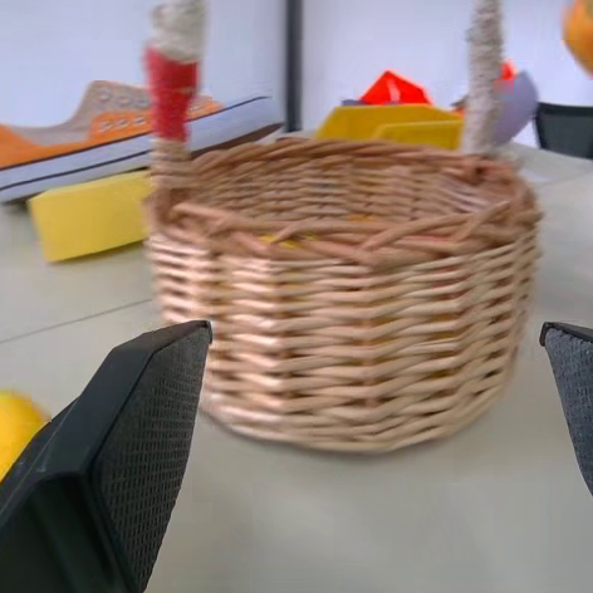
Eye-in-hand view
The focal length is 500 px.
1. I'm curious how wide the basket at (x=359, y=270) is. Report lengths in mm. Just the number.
171
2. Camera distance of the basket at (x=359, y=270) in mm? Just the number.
179
